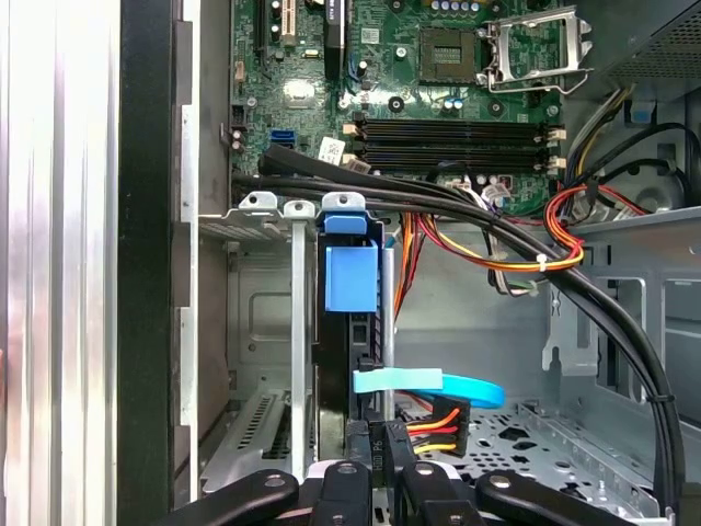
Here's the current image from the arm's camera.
### Can you tell me which is farther away, the spot at pixel (601, 33) or the disk located at (348, 330)?
the spot at pixel (601, 33)

### how much deeper in the frame is the spot at pixel (477, 176) than the spot at pixel (238, 420)
about 5.3 cm

### Could you tell me how far apart the spot at pixel (18, 82) and the disk located at (348, 330) really are?
about 33.1 cm

### How far does the spot at pixel (530, 52) lie from the point of view of this shot?
about 32.2 cm

### Find the depth of the spot at pixel (18, 82).
about 32.2 cm

